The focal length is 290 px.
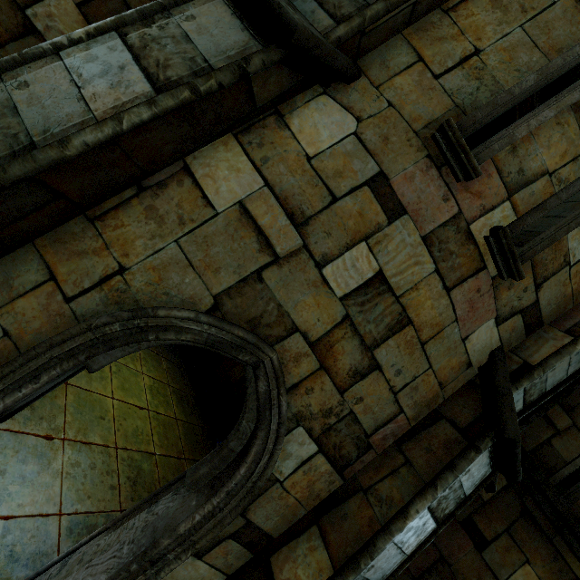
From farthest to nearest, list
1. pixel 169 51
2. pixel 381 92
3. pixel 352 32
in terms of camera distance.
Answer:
1. pixel 381 92
2. pixel 352 32
3. pixel 169 51

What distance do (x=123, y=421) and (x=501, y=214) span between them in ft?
24.7

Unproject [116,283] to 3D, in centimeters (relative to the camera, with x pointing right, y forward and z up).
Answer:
(-131, 218, 5)

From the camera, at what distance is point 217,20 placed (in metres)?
2.02

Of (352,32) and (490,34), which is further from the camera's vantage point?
(490,34)

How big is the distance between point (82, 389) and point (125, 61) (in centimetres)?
609

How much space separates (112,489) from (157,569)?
3697 mm

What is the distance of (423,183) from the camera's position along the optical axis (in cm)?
247

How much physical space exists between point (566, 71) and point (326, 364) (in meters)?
3.56

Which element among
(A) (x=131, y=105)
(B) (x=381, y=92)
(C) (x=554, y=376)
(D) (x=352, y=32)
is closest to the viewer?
(A) (x=131, y=105)

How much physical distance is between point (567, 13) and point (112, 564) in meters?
6.14

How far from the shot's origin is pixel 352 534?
2.52 metres

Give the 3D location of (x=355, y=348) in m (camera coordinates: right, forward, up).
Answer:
(0.56, 2.48, -0.50)

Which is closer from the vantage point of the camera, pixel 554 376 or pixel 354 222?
pixel 354 222

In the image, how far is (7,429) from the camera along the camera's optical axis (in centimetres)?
420

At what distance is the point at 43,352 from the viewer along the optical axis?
203 centimetres

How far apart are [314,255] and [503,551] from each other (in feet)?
15.5

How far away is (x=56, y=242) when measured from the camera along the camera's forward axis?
7.23 feet

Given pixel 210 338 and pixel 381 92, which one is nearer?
pixel 210 338

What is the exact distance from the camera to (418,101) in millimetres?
2492

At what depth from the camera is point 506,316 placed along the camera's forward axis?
2910mm

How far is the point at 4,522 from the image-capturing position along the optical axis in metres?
3.56

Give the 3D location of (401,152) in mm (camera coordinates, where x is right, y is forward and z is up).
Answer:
(948, 2455, 1162)
